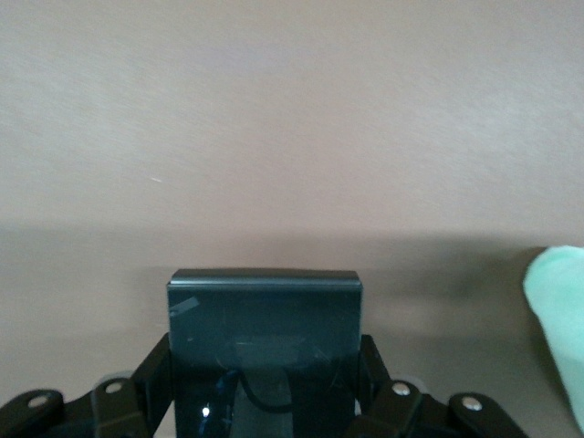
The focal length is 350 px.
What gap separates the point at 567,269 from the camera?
6.29 inches

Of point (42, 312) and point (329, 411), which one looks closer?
point (329, 411)

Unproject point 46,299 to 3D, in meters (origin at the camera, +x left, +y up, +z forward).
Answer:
(0.115, -0.037, 0.163)

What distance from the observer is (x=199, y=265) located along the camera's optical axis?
0.166 metres

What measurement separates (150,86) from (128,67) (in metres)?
0.012

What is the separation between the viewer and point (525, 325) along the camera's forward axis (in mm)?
179

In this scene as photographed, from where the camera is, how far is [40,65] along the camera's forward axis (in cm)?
15.3

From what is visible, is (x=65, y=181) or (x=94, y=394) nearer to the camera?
(x=94, y=394)

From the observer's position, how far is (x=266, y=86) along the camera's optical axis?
0.160 m

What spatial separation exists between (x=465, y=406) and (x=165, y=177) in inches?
5.66

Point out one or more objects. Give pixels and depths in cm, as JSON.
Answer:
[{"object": "black phone", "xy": [265, 320], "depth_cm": 13.0}]

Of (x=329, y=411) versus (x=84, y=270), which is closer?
(x=329, y=411)

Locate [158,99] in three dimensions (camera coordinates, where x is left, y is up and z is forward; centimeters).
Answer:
(6.1, 5.4, 15.8)

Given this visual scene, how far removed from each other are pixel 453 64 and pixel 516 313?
0.419 feet

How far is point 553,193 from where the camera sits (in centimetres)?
17.4

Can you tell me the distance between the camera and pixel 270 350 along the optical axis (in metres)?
0.133

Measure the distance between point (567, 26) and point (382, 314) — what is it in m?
0.163

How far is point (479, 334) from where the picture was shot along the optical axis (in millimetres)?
178
